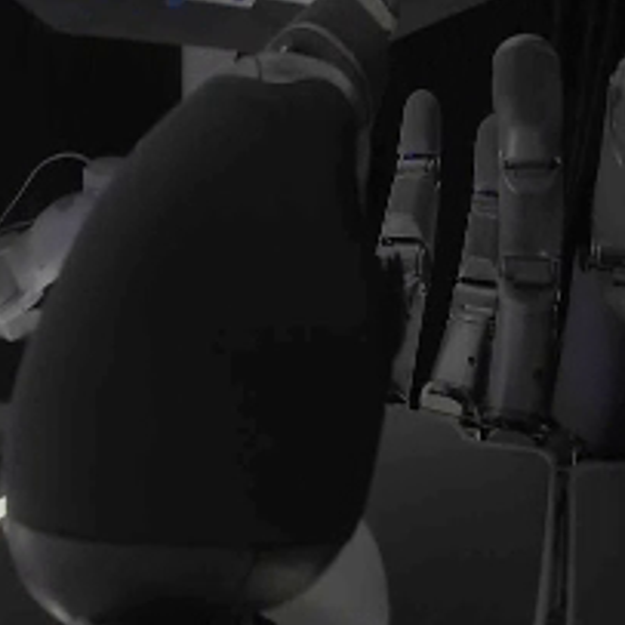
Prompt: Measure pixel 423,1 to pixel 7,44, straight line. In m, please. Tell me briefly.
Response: I'd say 1.71 m.

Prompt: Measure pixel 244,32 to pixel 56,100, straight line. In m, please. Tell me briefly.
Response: I'd say 1.06 m.

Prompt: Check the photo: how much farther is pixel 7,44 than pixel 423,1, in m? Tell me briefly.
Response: by 0.88 m

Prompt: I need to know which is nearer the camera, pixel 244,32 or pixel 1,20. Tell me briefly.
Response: It looks like pixel 244,32 is nearer.

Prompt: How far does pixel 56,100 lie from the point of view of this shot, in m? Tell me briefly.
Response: I'd estimate 1.26 m.

